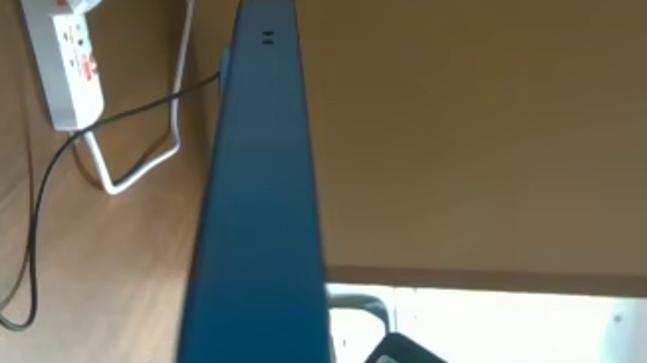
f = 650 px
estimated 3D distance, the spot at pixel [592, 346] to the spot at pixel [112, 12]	319 centimeters.
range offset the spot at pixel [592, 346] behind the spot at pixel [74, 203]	270 centimeters.
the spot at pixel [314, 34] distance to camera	88 centimeters.
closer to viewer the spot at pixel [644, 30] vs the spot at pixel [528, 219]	The spot at pixel [644, 30].
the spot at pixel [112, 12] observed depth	66 centimeters.
